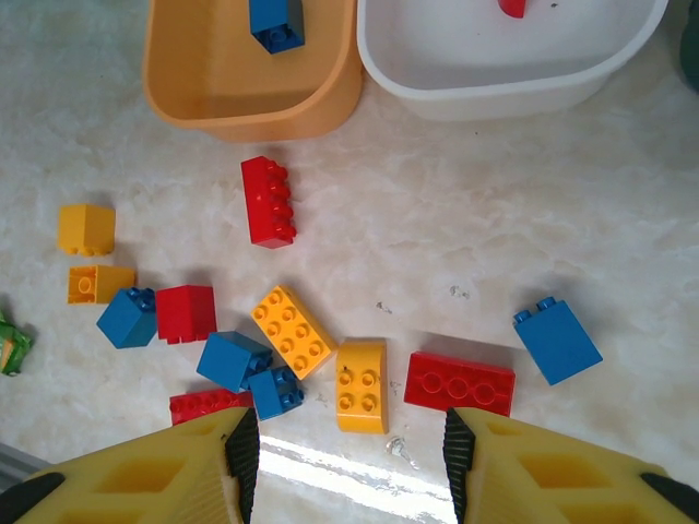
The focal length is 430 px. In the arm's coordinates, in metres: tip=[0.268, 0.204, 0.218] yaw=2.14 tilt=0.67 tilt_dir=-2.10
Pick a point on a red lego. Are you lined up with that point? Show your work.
Red lego: at (442, 382)
Going straight down, the gripper lands at: (453, 360)
Offset right in the picture ≈ -0.006 m
Offset up in the picture ≈ -0.014 m
Picture right, in the arm's axes = (cos(yaw), sin(yaw)) = (cos(2.14), sin(2.14)) = (-0.539, 0.842)
Picture up, in the arm's axes = (-sin(yaw), cos(yaw)) = (-0.842, -0.539)
Move = offset right × picture right + offset up × picture up = -0.006 × (-0.539, 0.842) + (-0.014) × (-0.842, -0.539) = (0.015, 0.002) m
Target = tip + move = (0.268, 0.204) + (0.015, 0.002) = (0.283, 0.206) m
Distance to move = √(0.015² + 0.002²) = 0.015 m
Lined up (within 0.02 m)? 0.015 < 0.02, so yes
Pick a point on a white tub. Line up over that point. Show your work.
White tub: at (460, 60)
Going straight down, the gripper lands at: (453, 360)
Offset right in the picture ≈ 0.012 m
Offset up in the picture ≈ 0.208 m
Picture right, in the arm's axes = (cos(yaw), sin(yaw)) = (cos(2.14), sin(2.14)) = (-0.539, 0.842)
Picture up, in the arm's axes = (-sin(yaw), cos(yaw)) = (-0.842, -0.539)
Move = offset right × picture right + offset up × picture up = 0.012 × (-0.539, 0.842) + 0.208 × (-0.842, -0.539) = (-0.182, -0.102) m
Target = tip + move = (0.268, 0.204) + (-0.182, -0.102) = (0.086, 0.102) m
Distance to move = √((-0.182)² + (-0.102)²) = 0.209 m
Lined up already (within 0.02 m)? 0.209 ≥ 0.02, so no
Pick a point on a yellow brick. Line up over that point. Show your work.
Yellow brick: at (292, 330)
Going straight down, the gripper lands at: (453, 360)
Offset right in the picture ≈ -0.112 m
Offset up in the picture ≈ 0.020 m
Picture right, in the arm's axes = (cos(yaw), sin(yaw)) = (cos(2.14), sin(2.14)) = (-0.539, 0.842)
Picture up, in the arm's axes = (-sin(yaw), cos(yaw)) = (-0.842, -0.539)
Move = offset right × picture right + offset up × picture up = -0.112 × (-0.539, 0.842) + 0.020 × (-0.842, -0.539) = (0.044, -0.105) m
Target = tip + move = (0.268, 0.204) + (0.044, -0.105) = (0.312, 0.099) m
Distance to move = √(0.044² + (-0.105)²) = 0.114 m
Lined up already (within 0.02 m)? 0.114 ≥ 0.02, so no
